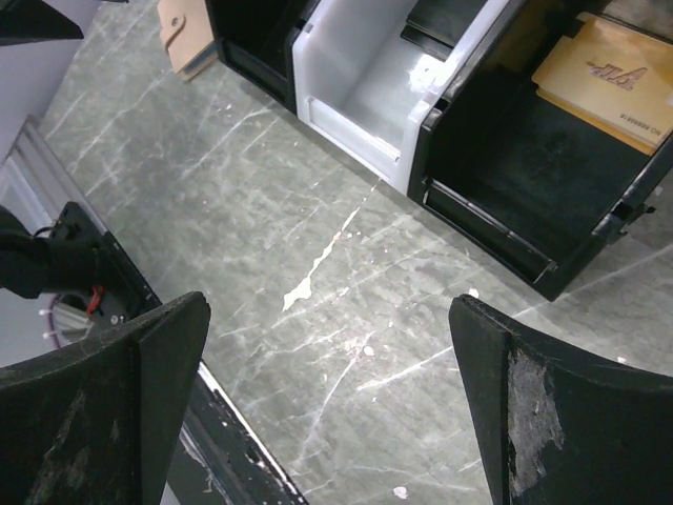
Where along the depth axis is the tray near column 494, row 237, counting from the camera? Reply in plain English. The distance from the camera to the tray near column 494, row 237 is 26.2 cm.
Camera-wise, the gold card near column 615, row 79 or pixel column 145, row 445, which is closer? Reply in plain English. The gold card near column 615, row 79 and pixel column 145, row 445 differ in depth, and the closer of them is pixel column 145, row 445.
Could you check if the wallet near column 184, row 37 is closer to the camera than 60 cm? yes
What is the direct line distance between the tray near column 494, row 237 and the gold card near column 615, row 79? Reply in plain English. As the crow flies, the tray near column 494, row 237 to the gold card near column 615, row 79 is 12.9 cm.
what is distance of pixel column 604, row 471 to the camera
Reply in plain English. From the lens, pixel column 604, row 471 is about 6.5 cm away.
Of pixel column 321, row 368 and pixel column 185, row 194, which is a longer way from the camera? Reply in plain English. Of the two, pixel column 321, row 368 and pixel column 185, row 194, the farther is pixel column 185, row 194.
how far the wallet near column 184, row 37 from pixel column 145, row 445
Reply in plain English. In the real scene, the wallet near column 184, row 37 and pixel column 145, row 445 are separated by 45.9 cm, point to point.
